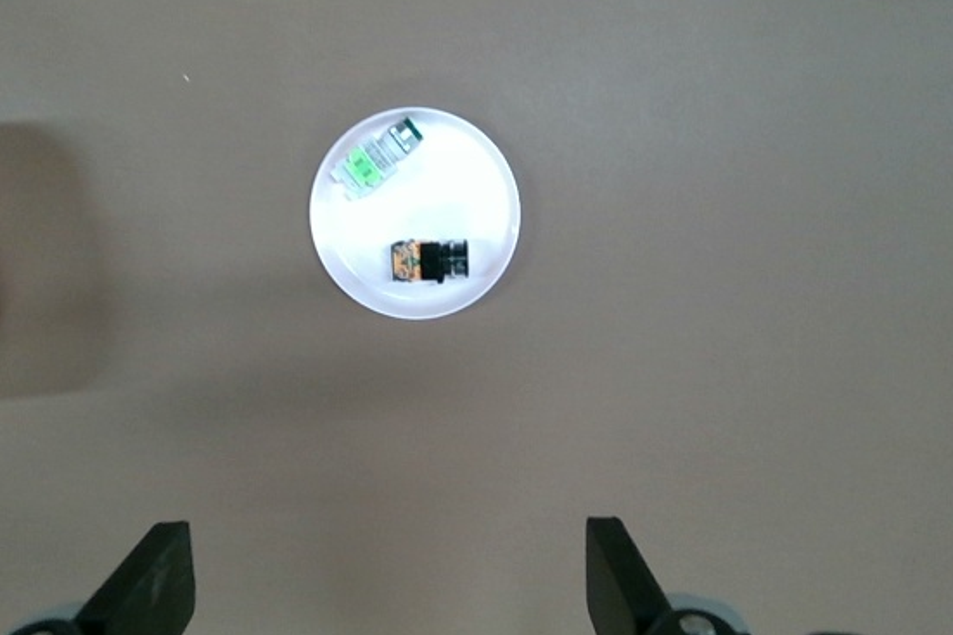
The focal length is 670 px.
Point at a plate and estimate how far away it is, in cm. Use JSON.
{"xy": [454, 189], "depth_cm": 59.8}
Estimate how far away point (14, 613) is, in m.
0.691
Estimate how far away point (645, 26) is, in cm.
56.8
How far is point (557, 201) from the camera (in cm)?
59.6
